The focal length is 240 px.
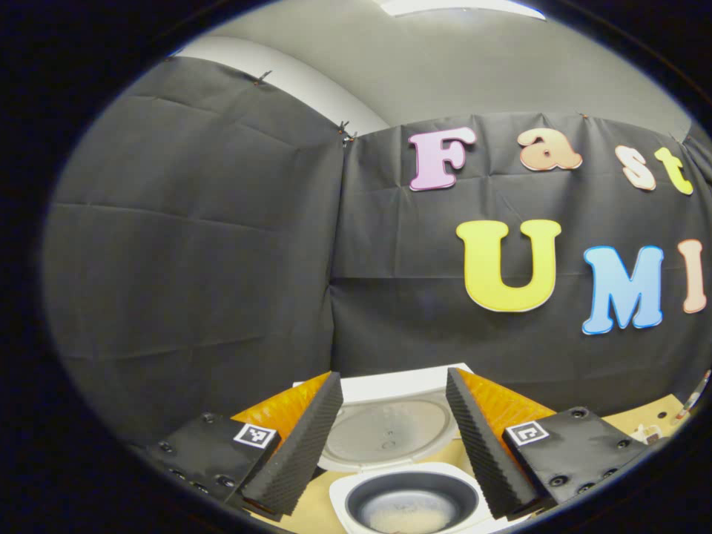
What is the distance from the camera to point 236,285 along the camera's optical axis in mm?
698

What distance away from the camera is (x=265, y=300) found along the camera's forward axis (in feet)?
2.567

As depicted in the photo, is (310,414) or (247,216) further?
(247,216)

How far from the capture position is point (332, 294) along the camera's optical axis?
3.377ft

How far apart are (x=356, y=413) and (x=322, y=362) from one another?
0.741 m

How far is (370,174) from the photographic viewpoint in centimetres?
107.7

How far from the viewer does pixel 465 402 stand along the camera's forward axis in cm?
9.1

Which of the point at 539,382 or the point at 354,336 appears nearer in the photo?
the point at 539,382

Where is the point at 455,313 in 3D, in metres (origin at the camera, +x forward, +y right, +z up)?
(0.709, 0.322, -0.173)

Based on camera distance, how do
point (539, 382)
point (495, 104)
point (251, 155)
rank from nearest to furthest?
point (539, 382)
point (251, 155)
point (495, 104)

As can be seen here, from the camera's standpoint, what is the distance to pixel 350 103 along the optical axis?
89.51 inches

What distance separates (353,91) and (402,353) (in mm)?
3258

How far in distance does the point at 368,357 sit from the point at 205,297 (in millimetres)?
637

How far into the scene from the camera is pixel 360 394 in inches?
9.51

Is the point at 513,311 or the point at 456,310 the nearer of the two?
the point at 513,311

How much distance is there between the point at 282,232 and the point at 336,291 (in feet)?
1.192

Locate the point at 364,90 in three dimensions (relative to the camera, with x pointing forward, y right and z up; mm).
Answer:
(2200, -5, 2513)

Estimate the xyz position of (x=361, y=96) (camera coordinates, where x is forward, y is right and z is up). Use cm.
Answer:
(234.1, -3.5, 251.7)

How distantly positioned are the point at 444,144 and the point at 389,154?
28.1 cm

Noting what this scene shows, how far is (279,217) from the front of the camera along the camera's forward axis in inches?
33.80

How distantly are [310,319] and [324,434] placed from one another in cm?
85.6

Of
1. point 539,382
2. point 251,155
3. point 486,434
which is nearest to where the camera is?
point 486,434

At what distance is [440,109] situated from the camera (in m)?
2.191
